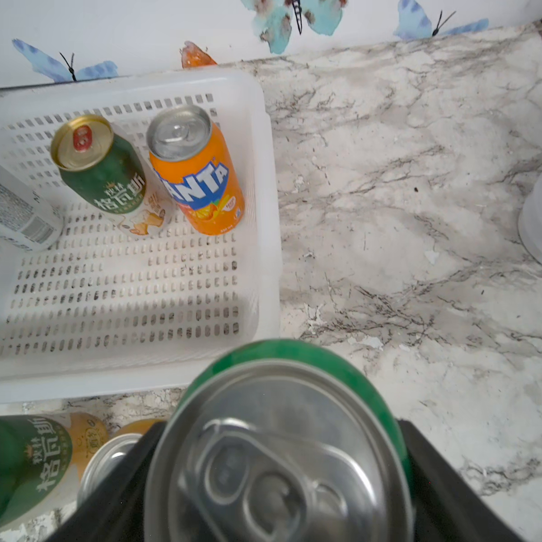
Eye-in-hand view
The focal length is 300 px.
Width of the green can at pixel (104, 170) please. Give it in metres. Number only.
0.058
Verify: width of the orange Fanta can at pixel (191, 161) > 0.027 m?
Yes
